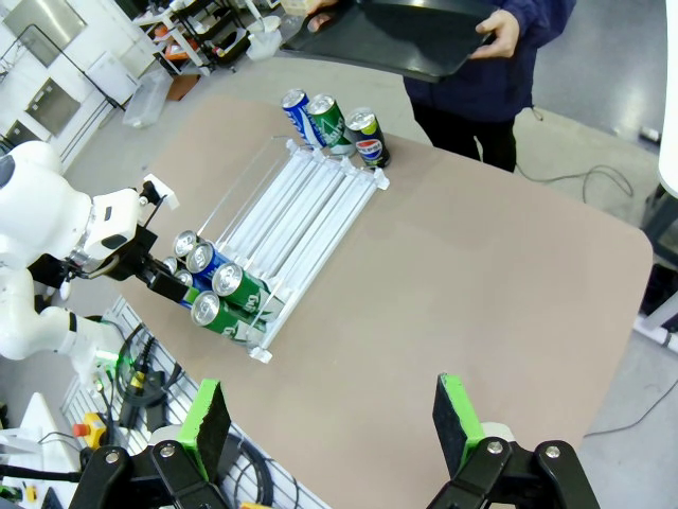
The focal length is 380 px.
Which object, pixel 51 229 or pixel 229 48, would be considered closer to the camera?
pixel 51 229

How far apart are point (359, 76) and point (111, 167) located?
7.647 ft

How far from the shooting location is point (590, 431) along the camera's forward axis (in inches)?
42.79

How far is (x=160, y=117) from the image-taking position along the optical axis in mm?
2968

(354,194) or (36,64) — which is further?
(36,64)

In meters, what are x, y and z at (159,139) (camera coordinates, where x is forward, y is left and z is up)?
(2.810, 1.479, 1.005)

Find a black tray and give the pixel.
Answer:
[391, 36]

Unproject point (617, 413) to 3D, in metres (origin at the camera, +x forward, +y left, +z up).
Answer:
(1.070, -1.015, -0.552)

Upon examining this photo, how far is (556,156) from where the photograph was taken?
5.003ft

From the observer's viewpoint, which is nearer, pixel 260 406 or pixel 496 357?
pixel 496 357

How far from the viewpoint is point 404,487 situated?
458mm

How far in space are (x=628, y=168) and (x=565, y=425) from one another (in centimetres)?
153.7

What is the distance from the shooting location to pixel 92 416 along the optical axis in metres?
0.828

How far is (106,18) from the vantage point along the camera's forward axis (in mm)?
2922

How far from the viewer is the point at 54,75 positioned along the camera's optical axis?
2821 mm

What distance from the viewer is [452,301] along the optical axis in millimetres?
546

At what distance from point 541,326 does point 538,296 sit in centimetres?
4.4

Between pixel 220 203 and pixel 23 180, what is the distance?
518 mm
